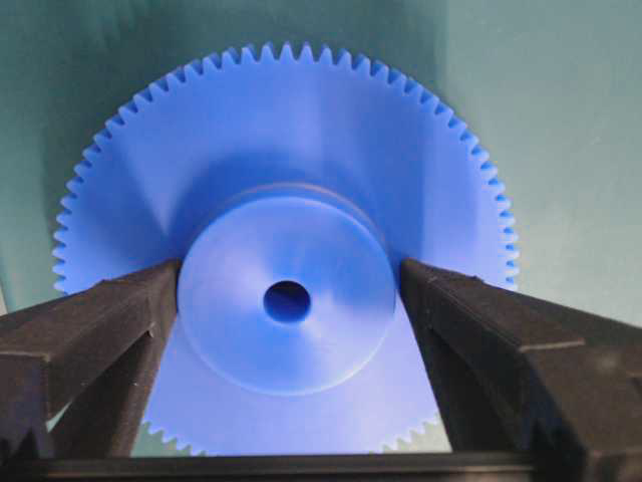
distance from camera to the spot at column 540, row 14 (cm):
17
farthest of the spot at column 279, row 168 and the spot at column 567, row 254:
spot at column 567, row 254
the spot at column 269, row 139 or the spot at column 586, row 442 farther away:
spot at column 269, row 139
